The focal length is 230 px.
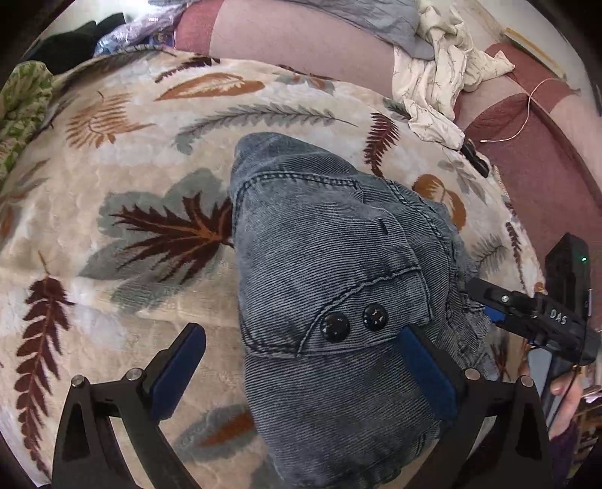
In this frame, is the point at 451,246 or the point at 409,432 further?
the point at 451,246

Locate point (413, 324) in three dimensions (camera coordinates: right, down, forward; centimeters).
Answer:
(5.6, 3.2, 10.1)

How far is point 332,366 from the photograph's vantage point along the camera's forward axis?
0.100 meters

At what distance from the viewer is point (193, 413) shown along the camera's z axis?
106 mm

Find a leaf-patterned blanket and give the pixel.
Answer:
(124,187)

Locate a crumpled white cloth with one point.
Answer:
(440,75)

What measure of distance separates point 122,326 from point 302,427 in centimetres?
12.4

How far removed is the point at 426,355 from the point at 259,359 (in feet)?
0.249

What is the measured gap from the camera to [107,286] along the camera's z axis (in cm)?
11.4

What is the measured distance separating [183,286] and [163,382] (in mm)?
83

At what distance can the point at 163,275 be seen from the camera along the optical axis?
0.457 feet

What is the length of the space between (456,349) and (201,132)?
0.311 m

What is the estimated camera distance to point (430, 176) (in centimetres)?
32.0

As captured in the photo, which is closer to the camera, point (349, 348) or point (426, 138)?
point (349, 348)

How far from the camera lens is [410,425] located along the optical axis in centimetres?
8.6

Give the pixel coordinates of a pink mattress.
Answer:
[301,38]

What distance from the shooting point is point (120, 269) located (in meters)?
0.128

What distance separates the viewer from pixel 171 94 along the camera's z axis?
0.234m

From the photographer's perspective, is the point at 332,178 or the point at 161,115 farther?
the point at 161,115

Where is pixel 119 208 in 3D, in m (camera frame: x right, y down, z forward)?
(-0.152, -0.042, 0.147)
